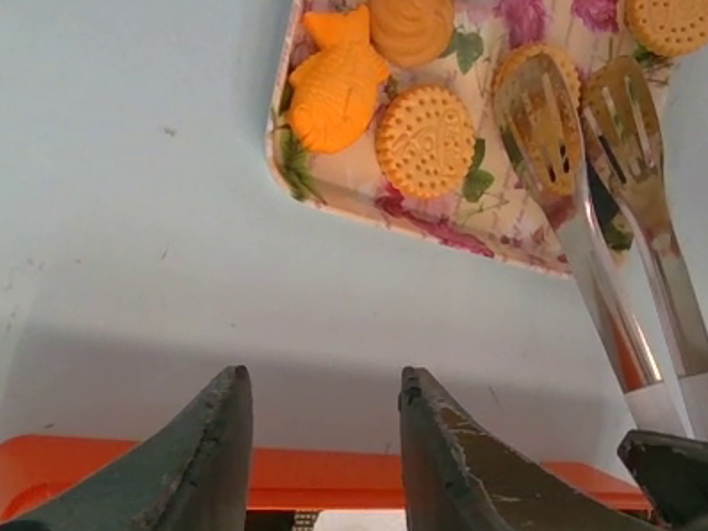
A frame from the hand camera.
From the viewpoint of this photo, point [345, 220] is 332 mm away.
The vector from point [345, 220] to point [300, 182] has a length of 30 mm.
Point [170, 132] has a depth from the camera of 289 mm.
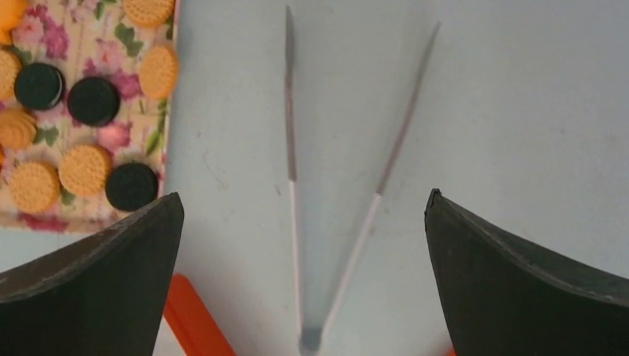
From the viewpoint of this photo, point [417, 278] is 362 mm away.
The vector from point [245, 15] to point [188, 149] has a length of 133 mm.
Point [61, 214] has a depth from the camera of 395 mm.
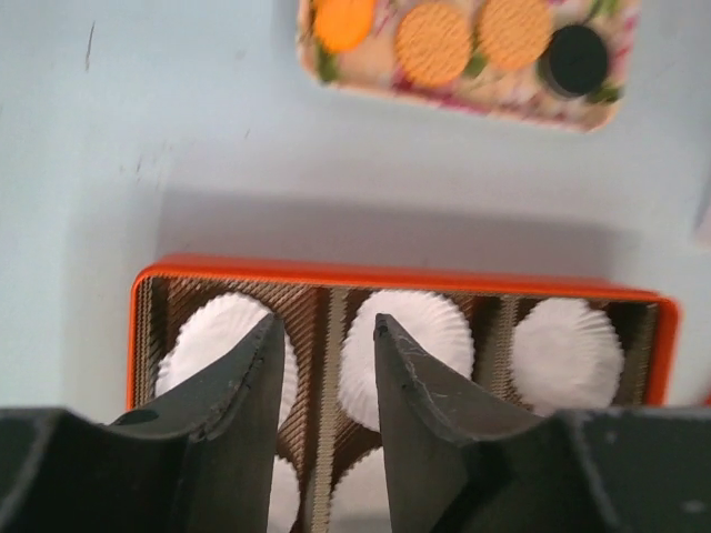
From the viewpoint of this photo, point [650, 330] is 311 mm away.
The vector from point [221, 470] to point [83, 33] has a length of 287 mm.
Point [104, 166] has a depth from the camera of 272 mm.
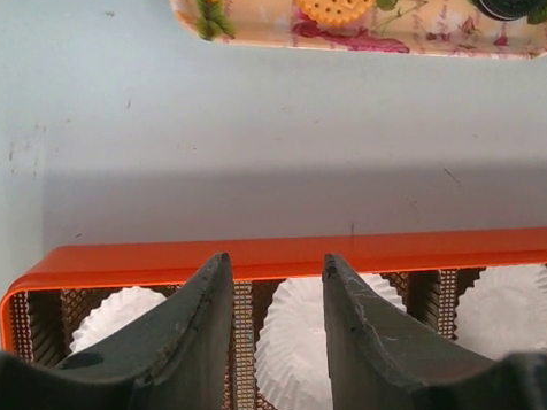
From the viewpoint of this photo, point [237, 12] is 256 mm away.
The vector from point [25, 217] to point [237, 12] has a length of 156 mm.
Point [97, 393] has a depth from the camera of 44 mm.
